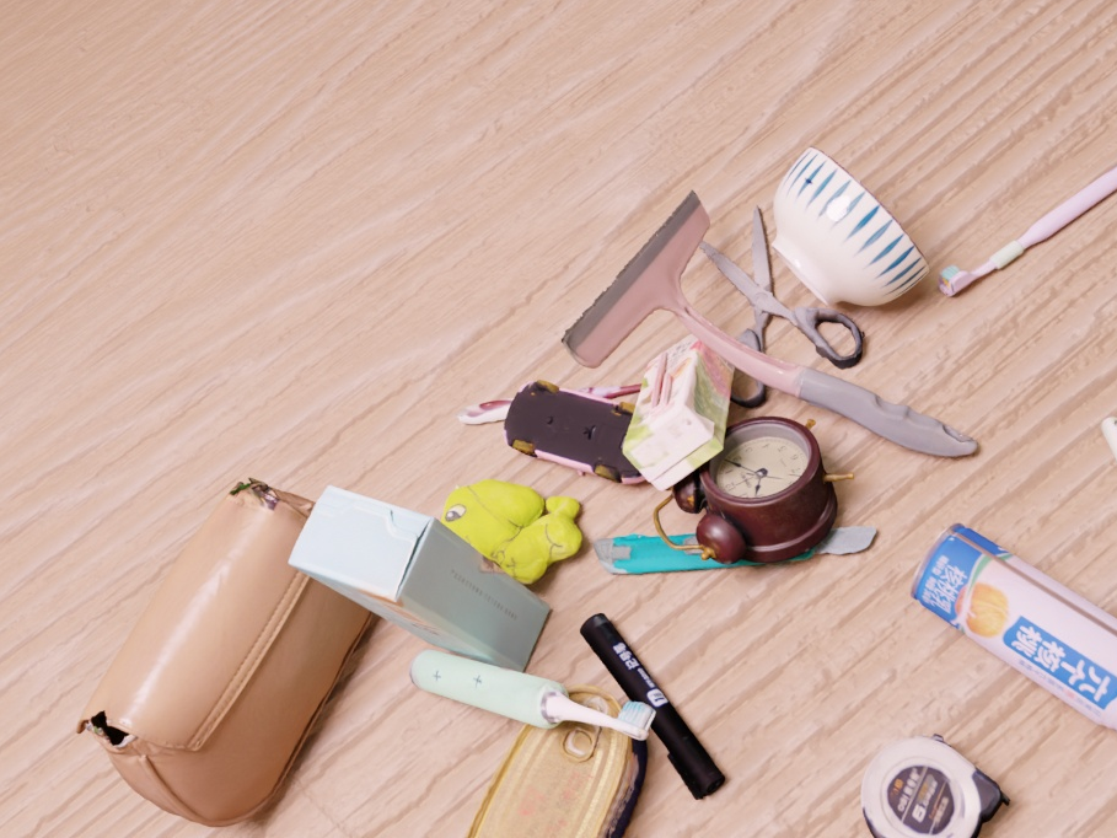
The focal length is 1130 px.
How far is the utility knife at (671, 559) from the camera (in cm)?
72.0
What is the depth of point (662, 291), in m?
0.700
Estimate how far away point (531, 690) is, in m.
0.634
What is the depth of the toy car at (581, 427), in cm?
77.7
